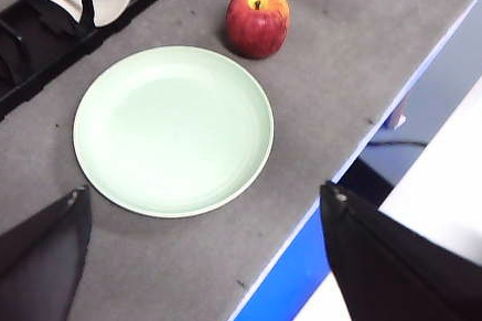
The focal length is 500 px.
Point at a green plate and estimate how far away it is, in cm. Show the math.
Pixel: (174, 125)
Edge pixels: (73, 131), (272, 131)
Apparent span = 272 − 73 = 199 px
Actual span ≈ 19.9 cm
Depth = focal length × actual span ÷ apparent span = 500 × 19.9 ÷ 199 = 50.0 cm
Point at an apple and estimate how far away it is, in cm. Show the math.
Pixel: (258, 10)
Edge pixels: (226, 23), (289, 23)
Apparent span = 289 − 226 = 63 px
Actual span ≈ 6.8 cm
Depth = focal length × actual span ÷ apparent span = 500 × 6.8 ÷ 63 = 54.0 cm
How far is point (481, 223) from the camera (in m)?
0.465
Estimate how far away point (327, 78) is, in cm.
56.3
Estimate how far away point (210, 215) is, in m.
0.472
